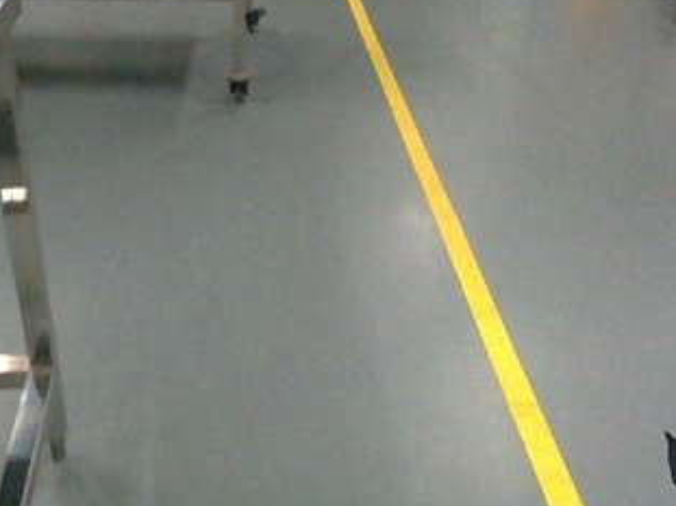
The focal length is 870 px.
> What's the depth of the spot at (170, 496) in this frame? Report lengths in feet.
Approximately 4.4 ft
> From the spot at (170, 496), how far is the spot at (38, 257)? Report lengths in feet.
Approximately 1.4 ft
> Please tell me the depth of the spot at (446, 309) as seen from the camera. Report lengths in feet.
Approximately 6.0 ft
> depth of the spot at (146, 450)
Report lengths in feet.
Approximately 4.7 ft
> Is the spot at (38, 257) at less than 2 ft from the camera? Return a boolean.
False
> Can you tell how far the spot at (22, 494) is from the camera? Report lengths in feet.
Approximately 3.6 ft
> What depth would a depth sensor at the camera report for the spot at (131, 454)? Report lengths in feet.
Approximately 4.6 ft
> Can you estimate how far the spot at (131, 454) is from the spot at (446, 309)? Report lengths in feet.
Approximately 2.4 ft
